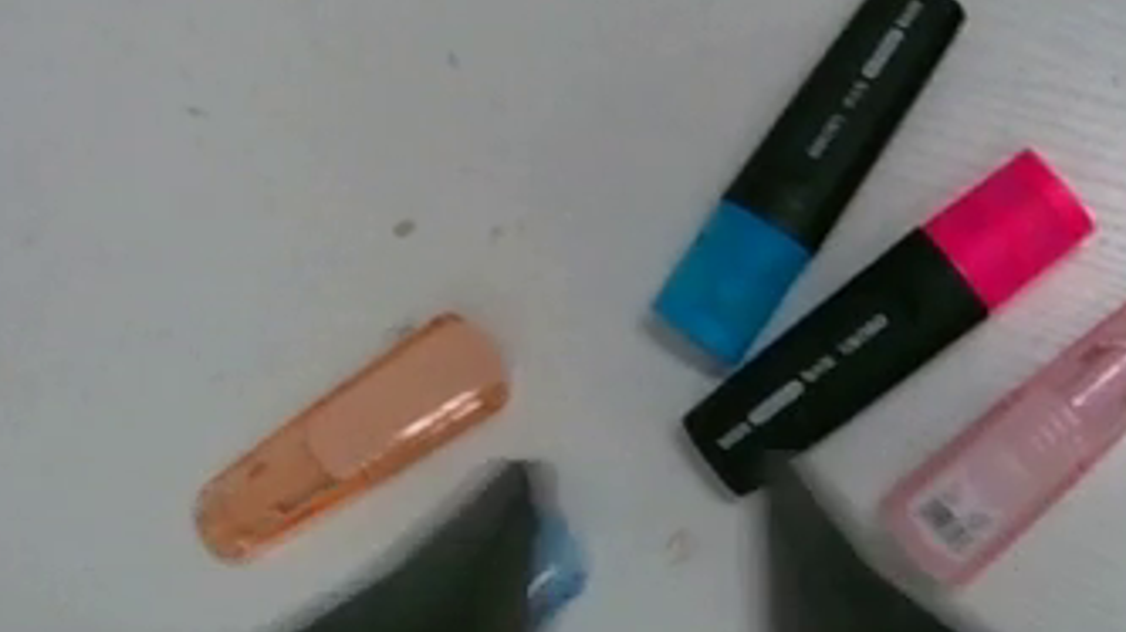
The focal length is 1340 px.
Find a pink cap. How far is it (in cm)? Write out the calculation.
Location: (1016, 224)
Edge pixels: (959, 268), (1062, 186)
Apparent size = √((1062 - 959)² + (268 - 186)²) = 132 px
True size ≈ 3.1 cm
Depth = focal length × true size / apparent size = 1340 × 3.1 / 132 = 31.5 cm
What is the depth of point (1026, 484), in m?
0.304
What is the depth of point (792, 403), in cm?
30.7
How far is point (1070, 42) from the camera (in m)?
0.326
